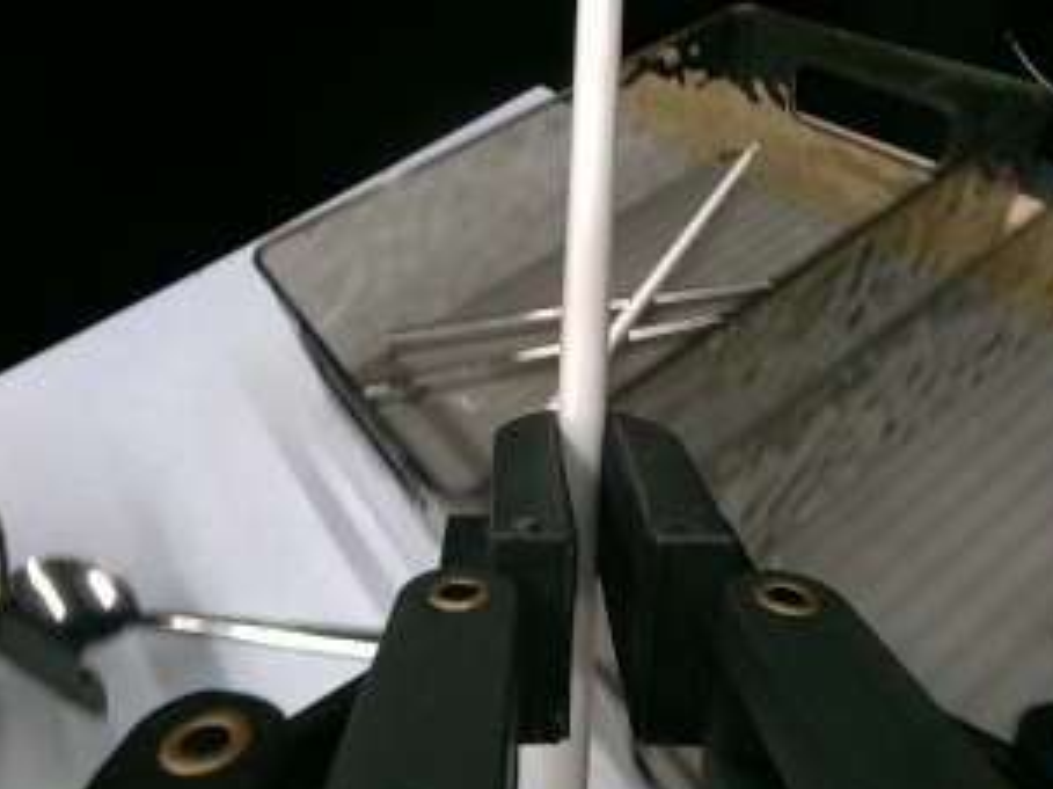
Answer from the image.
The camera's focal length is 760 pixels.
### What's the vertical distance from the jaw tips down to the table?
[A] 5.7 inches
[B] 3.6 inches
[A]

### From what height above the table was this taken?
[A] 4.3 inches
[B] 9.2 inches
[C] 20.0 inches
[B]

